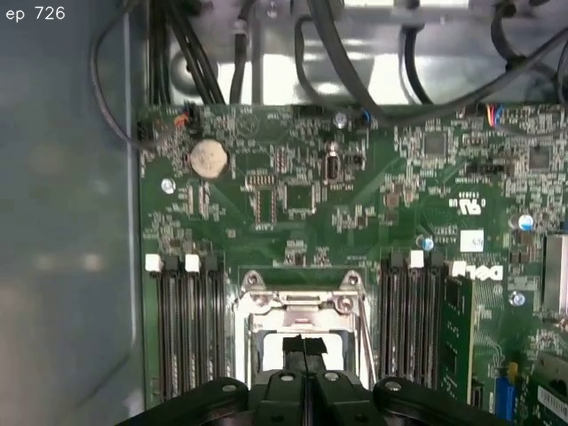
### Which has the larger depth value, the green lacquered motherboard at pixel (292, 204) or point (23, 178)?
green lacquered motherboard at pixel (292, 204)

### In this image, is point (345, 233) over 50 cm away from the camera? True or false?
False

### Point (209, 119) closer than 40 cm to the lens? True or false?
True

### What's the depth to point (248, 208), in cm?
19.6

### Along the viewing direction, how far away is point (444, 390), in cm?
19.0

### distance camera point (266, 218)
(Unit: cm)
19.6

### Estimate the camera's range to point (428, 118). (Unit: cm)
18.5

